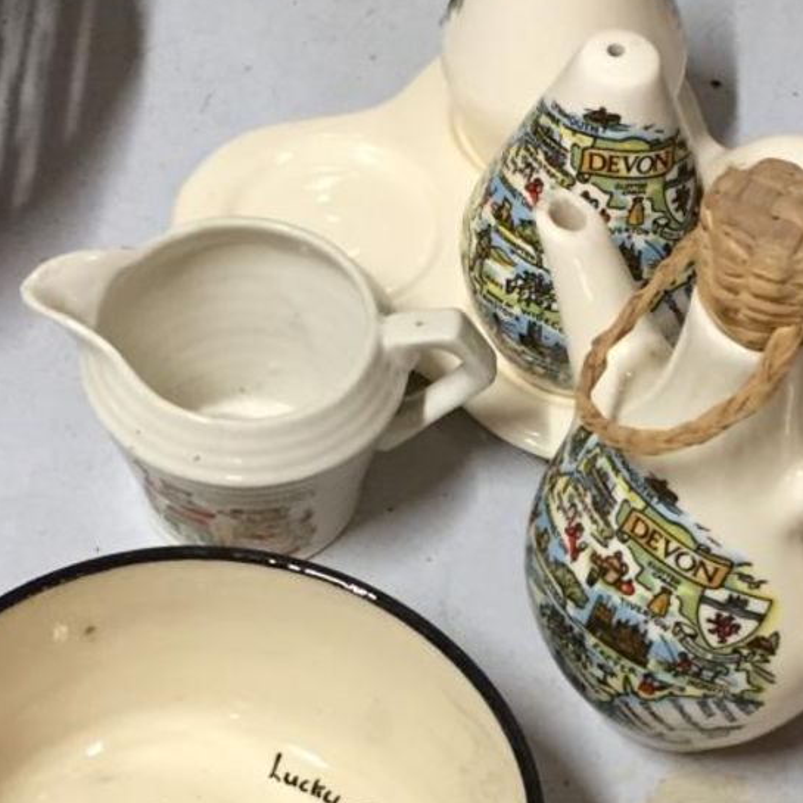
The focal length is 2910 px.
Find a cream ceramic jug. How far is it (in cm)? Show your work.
Location: (715, 472)
Opposite edges: (715, 183), (715, 749)
Size in pixels = 749 - 183 = 566 px
Physical size ~ 10.7 cm
Depth = focal length * physical size / size in pixels = 2910 * 10.7 / 566 = 55.0 cm
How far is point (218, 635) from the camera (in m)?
0.589
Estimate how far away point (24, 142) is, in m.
0.679
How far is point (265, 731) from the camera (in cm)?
59.9
